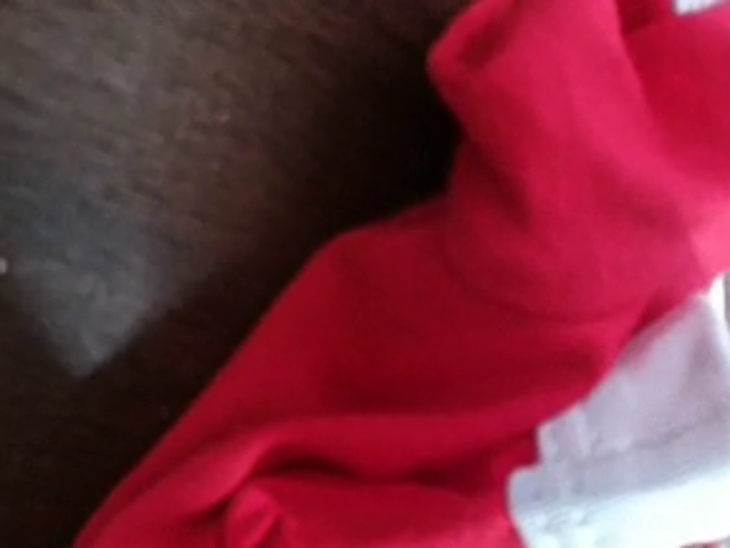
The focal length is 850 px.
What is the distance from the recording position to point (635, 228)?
7.8cm

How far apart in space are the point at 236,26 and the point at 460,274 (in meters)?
0.031

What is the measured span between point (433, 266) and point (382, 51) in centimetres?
2.1

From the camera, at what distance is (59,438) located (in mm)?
73

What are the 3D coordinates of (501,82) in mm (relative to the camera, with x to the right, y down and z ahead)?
(12, -17, 74)

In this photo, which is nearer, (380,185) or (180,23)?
(180,23)

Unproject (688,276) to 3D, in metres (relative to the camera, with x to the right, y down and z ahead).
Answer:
(0.032, 0.000, 0.081)

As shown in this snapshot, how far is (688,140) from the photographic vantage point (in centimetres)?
7.8

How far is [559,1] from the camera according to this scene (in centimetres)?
7.6

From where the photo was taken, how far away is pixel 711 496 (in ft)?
0.257

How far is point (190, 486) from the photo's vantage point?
0.076m

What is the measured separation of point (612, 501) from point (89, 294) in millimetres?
53

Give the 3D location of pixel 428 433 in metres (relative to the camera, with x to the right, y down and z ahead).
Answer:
(0.006, 0.015, 0.082)

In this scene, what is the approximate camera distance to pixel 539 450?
0.083 meters

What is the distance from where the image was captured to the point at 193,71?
0.065 m

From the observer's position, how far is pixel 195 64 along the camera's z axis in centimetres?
6.4

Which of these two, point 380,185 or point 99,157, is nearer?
point 99,157

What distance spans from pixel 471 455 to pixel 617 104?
37 millimetres

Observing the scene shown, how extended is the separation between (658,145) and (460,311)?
0.082 ft

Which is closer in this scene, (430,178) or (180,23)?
(180,23)

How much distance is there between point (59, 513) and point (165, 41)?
4.7 centimetres
